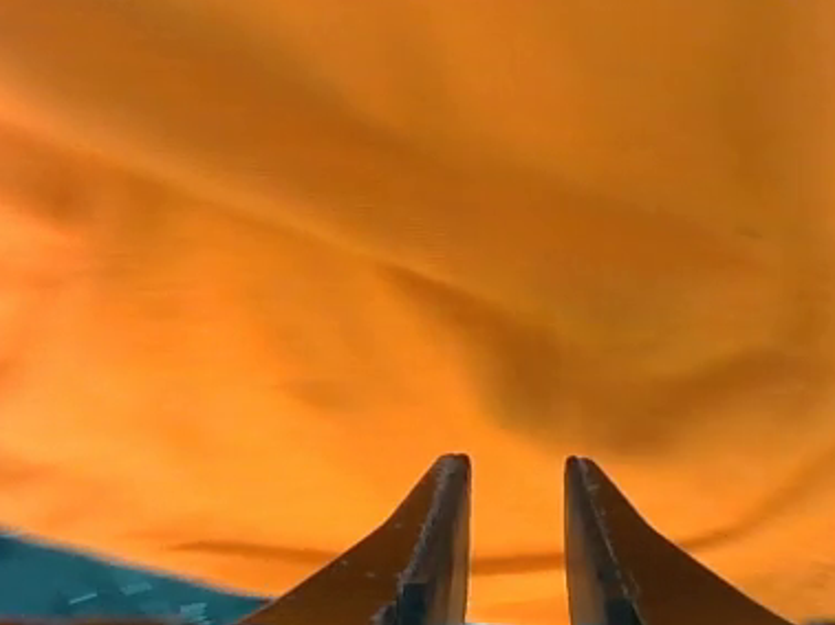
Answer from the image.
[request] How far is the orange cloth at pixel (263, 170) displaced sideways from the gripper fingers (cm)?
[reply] 4.2 cm to the left
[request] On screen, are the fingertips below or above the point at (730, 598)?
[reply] above
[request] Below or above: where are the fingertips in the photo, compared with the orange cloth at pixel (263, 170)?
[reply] below
